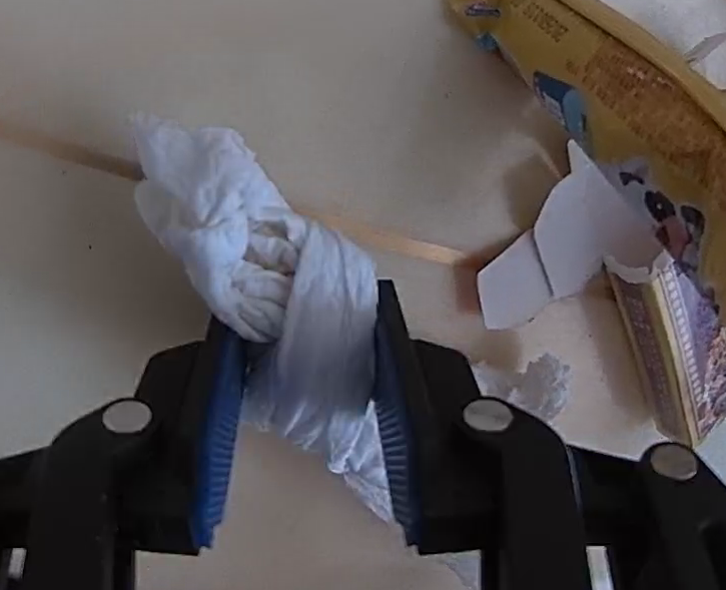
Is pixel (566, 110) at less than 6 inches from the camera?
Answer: Yes.
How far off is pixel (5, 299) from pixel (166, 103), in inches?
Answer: ~2.0 inches.
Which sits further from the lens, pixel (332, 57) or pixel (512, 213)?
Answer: Pixel (512, 213).
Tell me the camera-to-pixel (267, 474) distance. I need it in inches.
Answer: ~5.4 inches.
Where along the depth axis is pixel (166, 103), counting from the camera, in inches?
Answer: ~4.2 inches.
